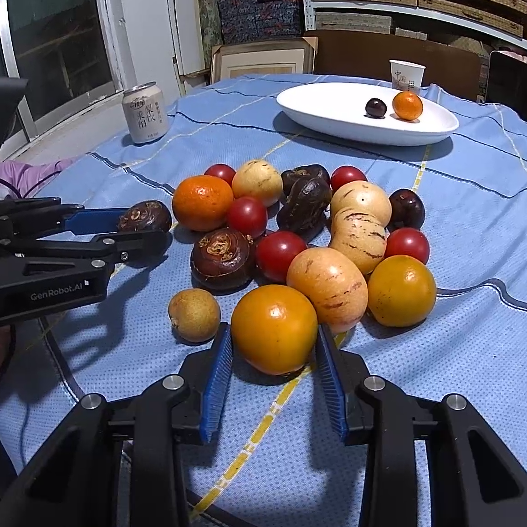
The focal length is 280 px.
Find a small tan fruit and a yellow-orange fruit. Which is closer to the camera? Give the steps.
Small tan fruit: at (195, 314), depth ≈ 12.9 cm
Yellow-orange fruit: at (273, 330), depth ≈ 10.6 cm
Compare the depths: 10.6 < 12.9
Closer: yellow-orange fruit
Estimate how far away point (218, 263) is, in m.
0.16
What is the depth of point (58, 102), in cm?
87.0
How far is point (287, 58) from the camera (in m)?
1.18
